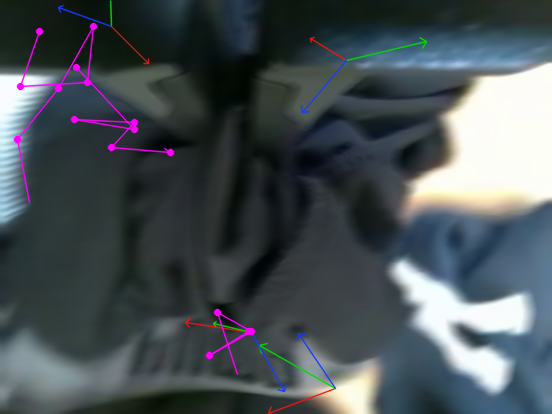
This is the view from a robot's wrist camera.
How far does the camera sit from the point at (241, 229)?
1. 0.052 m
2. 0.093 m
2.
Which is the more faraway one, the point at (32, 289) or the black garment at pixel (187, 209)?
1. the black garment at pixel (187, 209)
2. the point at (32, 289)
2.
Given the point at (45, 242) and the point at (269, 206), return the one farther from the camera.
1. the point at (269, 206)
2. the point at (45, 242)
2.
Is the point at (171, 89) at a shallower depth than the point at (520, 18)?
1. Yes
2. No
2.
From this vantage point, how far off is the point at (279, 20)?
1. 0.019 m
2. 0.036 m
2.
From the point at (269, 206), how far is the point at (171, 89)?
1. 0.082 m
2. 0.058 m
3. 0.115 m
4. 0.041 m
4.
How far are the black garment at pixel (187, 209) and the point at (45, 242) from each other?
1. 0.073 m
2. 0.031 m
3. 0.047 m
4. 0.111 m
1.
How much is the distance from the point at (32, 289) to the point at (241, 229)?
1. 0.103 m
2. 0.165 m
1.
